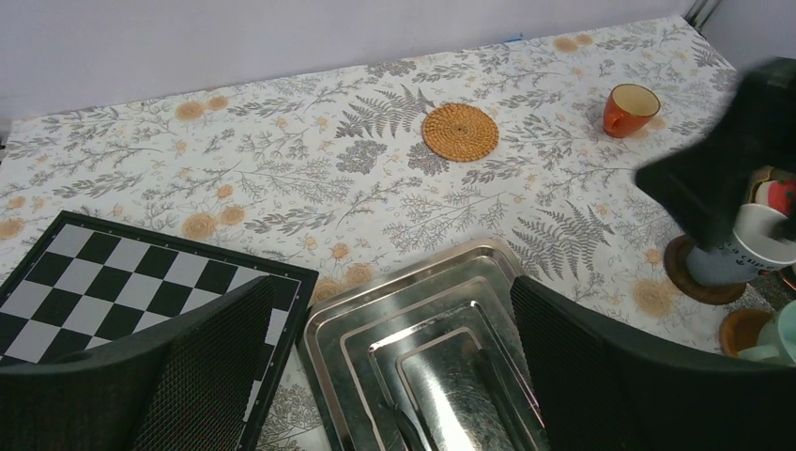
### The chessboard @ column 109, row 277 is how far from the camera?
42 centimetres

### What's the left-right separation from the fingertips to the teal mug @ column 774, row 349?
35 centimetres right

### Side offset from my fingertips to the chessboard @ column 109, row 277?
31 centimetres left

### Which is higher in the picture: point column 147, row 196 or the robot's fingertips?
point column 147, row 196

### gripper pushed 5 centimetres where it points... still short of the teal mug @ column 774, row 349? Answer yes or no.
yes

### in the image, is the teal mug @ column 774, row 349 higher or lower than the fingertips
lower

